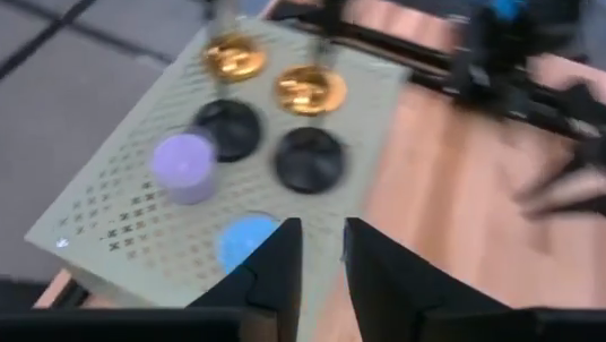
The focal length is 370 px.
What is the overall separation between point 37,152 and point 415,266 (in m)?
1.67

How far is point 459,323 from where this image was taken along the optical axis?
0.05 meters

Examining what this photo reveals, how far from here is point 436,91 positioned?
1.928 ft

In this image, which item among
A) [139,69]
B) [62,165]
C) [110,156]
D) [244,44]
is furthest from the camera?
[139,69]

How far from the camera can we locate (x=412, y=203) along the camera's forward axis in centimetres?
48.3

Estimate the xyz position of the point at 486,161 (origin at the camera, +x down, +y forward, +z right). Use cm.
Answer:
(-1.4, 52.7, 26.1)

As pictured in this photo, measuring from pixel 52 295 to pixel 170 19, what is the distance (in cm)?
172.7

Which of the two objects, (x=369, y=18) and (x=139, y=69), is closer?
(x=369, y=18)

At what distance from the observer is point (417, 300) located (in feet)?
0.20

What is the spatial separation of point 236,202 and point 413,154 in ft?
1.02

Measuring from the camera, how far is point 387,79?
374mm

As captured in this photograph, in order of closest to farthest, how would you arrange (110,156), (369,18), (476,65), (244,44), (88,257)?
(88,257) < (110,156) < (244,44) < (476,65) < (369,18)

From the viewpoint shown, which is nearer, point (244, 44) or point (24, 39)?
point (244, 44)

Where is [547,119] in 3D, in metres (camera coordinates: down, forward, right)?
(-0.077, 0.555, 0.366)

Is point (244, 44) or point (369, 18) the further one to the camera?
point (369, 18)

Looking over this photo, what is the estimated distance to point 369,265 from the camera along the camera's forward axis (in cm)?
8.2

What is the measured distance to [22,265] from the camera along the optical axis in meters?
1.16

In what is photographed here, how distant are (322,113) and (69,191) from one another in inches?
8.85

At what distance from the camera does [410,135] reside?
540 mm

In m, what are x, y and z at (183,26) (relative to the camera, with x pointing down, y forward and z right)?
(-0.709, 1.783, -0.588)

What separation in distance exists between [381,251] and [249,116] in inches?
9.68

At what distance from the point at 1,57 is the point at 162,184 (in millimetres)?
1900

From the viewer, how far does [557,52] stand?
47.2 cm
